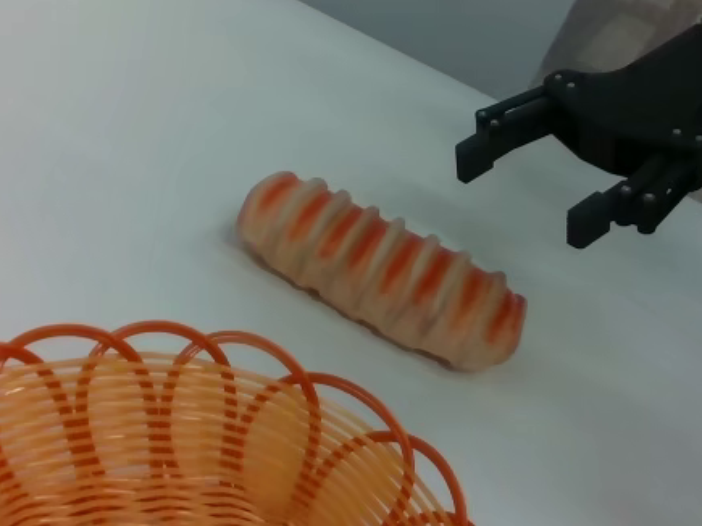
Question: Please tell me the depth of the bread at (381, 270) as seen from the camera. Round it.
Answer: 44 centimeters or so.

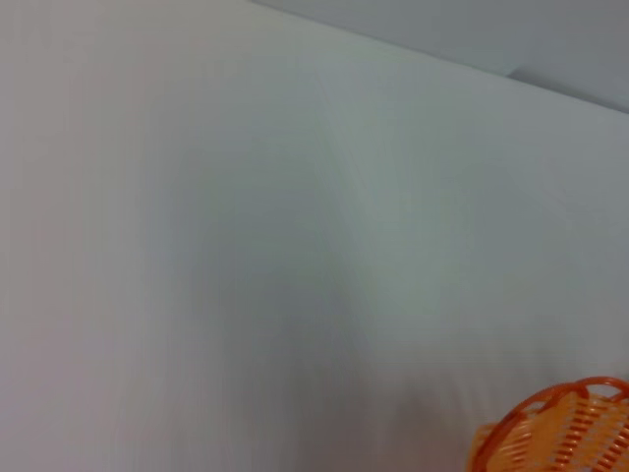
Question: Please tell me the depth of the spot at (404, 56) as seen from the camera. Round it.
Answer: 40 centimeters or so.

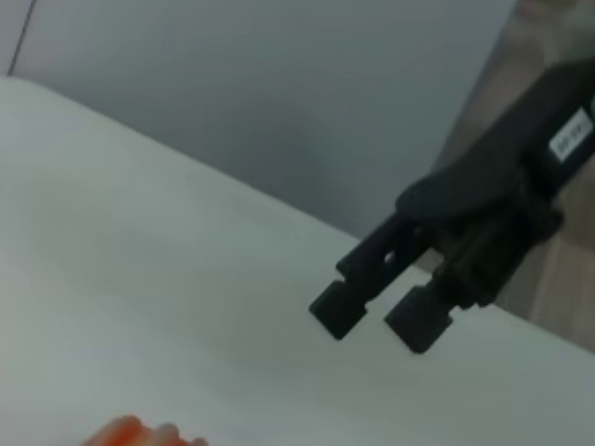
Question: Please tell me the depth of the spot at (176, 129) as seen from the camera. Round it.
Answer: 92 centimeters or so.

